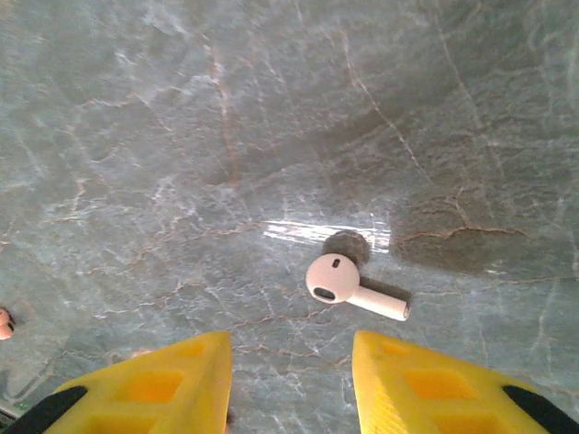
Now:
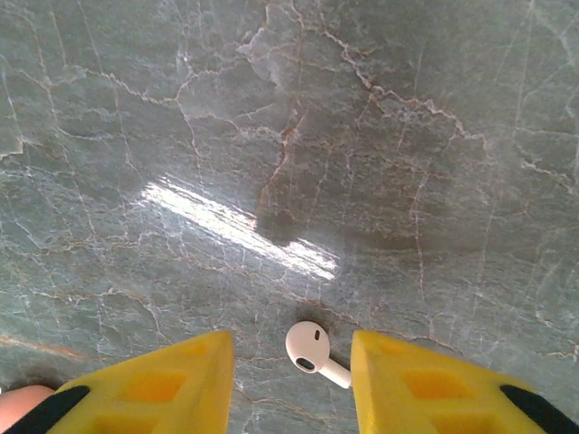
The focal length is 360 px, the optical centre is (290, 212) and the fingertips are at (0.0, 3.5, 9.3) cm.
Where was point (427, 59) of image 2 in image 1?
out of view
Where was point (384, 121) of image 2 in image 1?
[274, 5]
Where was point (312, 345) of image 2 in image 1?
[330, 274]
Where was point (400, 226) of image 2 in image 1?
[353, 105]
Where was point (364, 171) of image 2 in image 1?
[288, 66]
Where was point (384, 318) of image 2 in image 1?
[404, 222]
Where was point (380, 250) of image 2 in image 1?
[351, 143]
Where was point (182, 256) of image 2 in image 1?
[205, 230]
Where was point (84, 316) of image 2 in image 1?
[176, 314]
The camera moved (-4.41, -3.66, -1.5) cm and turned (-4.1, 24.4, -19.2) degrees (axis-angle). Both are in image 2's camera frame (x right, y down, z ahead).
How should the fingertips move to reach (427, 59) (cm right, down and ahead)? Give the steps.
Match in image 1: out of view, so can't triangulate
Estimated depth ≈ 8.3 cm
Right of the camera = (x - centre x) · depth / focal length = (427 - 290) · 8.3 / 360 = 3.2 cm
Down from the camera = (y - centre y) · depth / focal length = (59 - 212) · 8.3 / 360 = -3.5 cm
From the fingertips = (right, down, depth) - fingertips = (3.2, -3.5, 8.3) - (0.0, 3.5, 9.3) = (3.2, -7.0, -1.0) cm
Between the fingers? no
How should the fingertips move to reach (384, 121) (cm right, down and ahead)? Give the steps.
Match in image 1: (274, 5)
Lens distortion: small
Corrected for the turn = (274, 5) rotated by (4.1, -24.4, 19.2) degrees = (193, -68)
Disparity in x = 193 - 384 = -191 px
Pixels from centre = 193 - 290 = -97 px
Depth = (focal length · move right - pixels from centre · move ahead) / disparity = (360 · (-4.41) - (-97) · (-1.5)) / (-191) = (-1587.6 - 145.5) / (-191) = -1733.1 / (-191) = 9.1 cm
Right of the camera = (x - centre x) · depth / focal length = (384 - 290) · 9.1 / 360 = 2.4 cm
Down from the camera = (y - centre y) · depth / focal length = (121 - 212) · 9.1 / 360 = -2.3 cm
From the fingertips = (right, down, depth) - fingertips = (2.4, -2.3, 9.1) - (0.0, 3.5, 9.3) = (2.4, -5.8, -0.2) cm
Between the fingers? no
